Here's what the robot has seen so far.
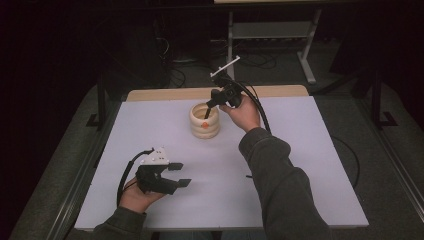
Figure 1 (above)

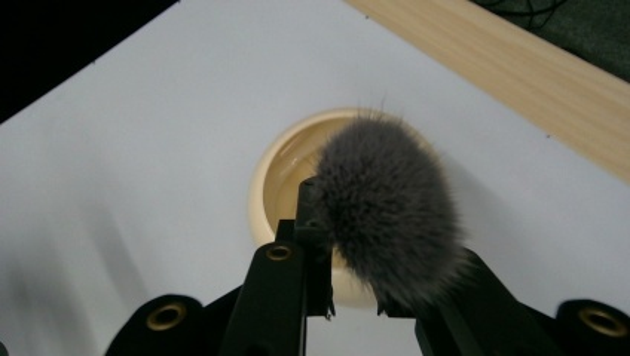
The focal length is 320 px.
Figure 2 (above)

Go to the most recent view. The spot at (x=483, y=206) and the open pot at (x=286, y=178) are 151 mm apart.
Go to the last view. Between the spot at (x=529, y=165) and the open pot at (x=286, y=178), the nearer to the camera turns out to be the open pot at (x=286, y=178).
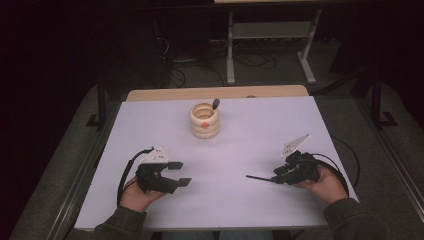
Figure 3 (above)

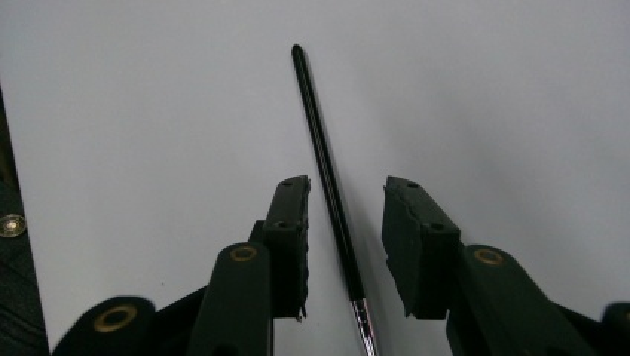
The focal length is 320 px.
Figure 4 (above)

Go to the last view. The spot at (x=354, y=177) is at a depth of 133 mm.
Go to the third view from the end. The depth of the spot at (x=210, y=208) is 279 mm.
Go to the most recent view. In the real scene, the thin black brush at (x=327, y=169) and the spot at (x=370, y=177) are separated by 18 mm, point to point.
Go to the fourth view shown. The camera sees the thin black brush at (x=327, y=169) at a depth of 134 mm.
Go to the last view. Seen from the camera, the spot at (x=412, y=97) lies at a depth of 139 mm.
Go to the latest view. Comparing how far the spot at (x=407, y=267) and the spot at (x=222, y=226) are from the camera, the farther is the spot at (x=222, y=226).
